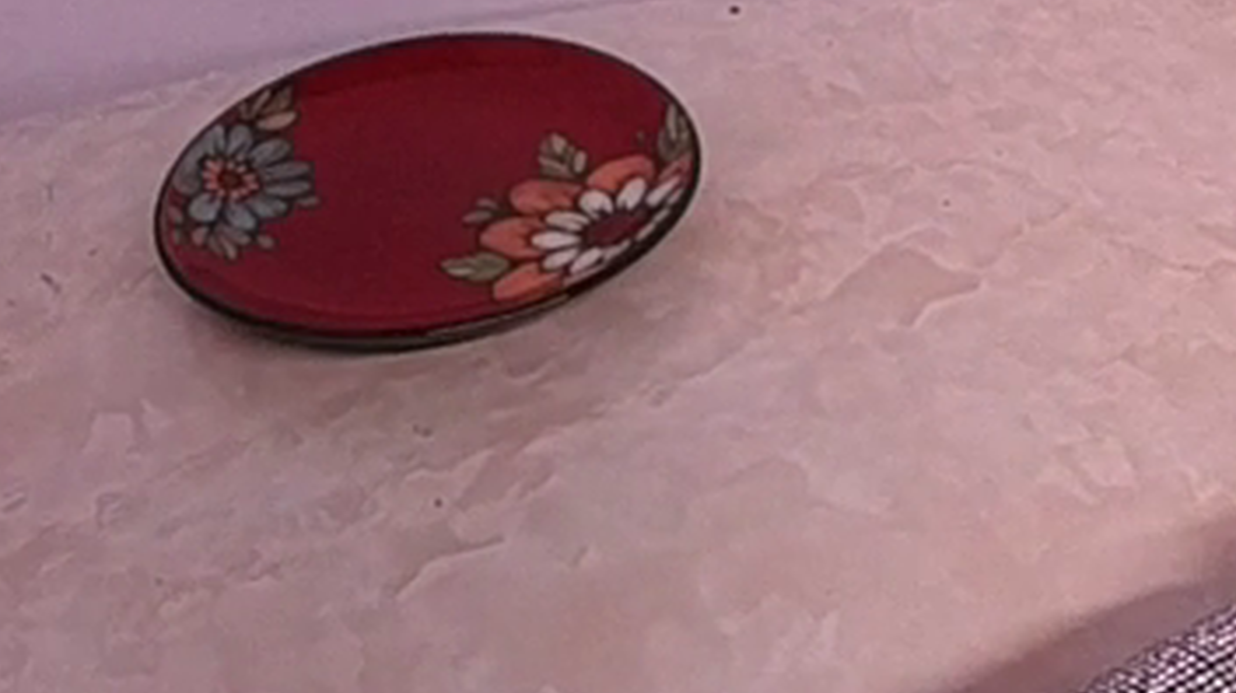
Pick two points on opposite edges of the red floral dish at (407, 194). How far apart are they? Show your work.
Actual size ≈ 15.8 cm
Edge pixels: (157, 244), (696, 137)
Size in pixels = √((696 − 157)² + (244 − 137)²) = 550 px
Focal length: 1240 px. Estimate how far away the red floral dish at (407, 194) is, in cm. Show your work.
Depth = focal length × actual size ÷ size in pixels = 1240 × 15.8 ÷ 550 = 35.6 cm
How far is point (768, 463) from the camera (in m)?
0.283
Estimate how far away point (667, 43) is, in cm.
43.8
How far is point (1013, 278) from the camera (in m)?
0.325
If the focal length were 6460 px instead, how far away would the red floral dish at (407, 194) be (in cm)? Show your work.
Depth = focal length × actual size ÷ size in pixels = 6460 × 15.8 ÷ 550 = 185.6 cm
